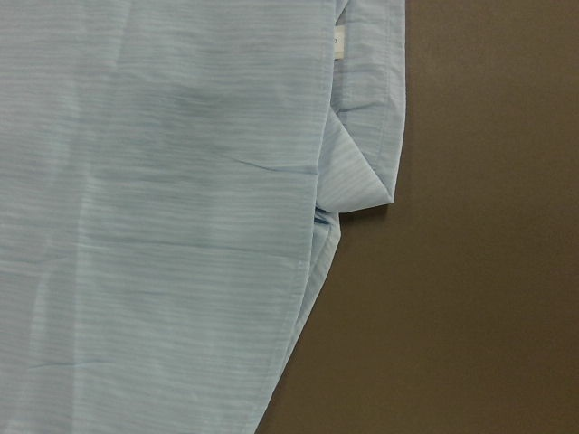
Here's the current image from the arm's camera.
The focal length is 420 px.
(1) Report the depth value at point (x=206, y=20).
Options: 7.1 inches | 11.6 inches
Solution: 11.6 inches
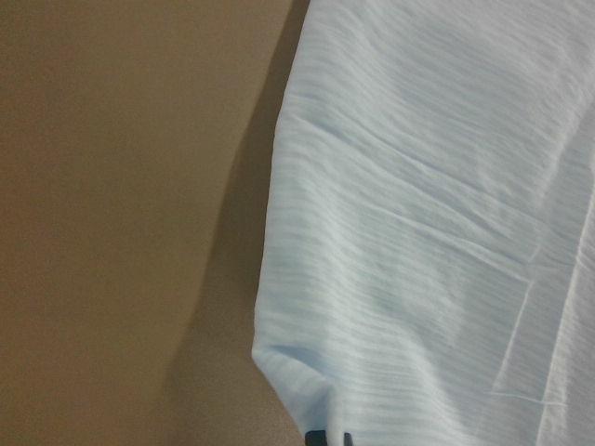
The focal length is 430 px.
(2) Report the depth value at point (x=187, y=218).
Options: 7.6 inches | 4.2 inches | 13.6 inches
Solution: 7.6 inches
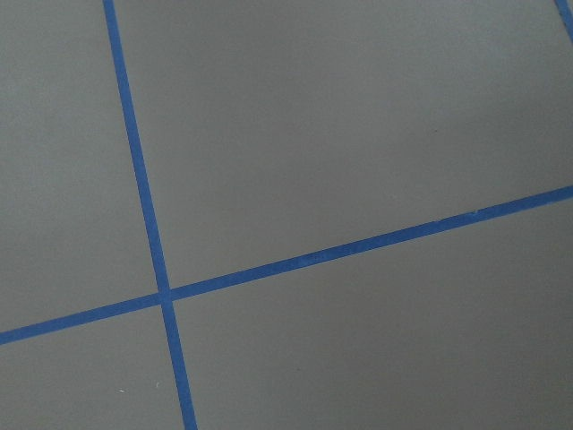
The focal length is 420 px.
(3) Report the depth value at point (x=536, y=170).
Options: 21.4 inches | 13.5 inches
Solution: 13.5 inches
